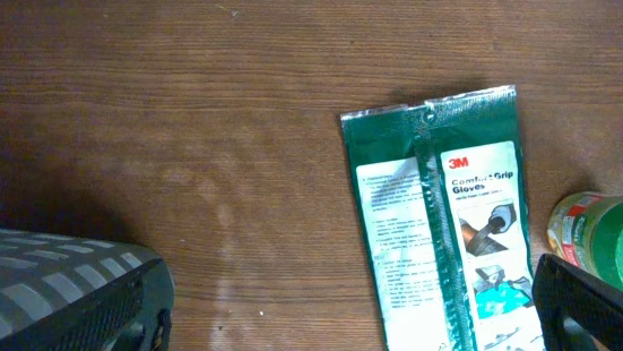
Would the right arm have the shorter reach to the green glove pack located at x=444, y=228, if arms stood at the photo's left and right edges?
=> yes
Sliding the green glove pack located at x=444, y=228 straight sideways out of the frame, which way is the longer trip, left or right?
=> left
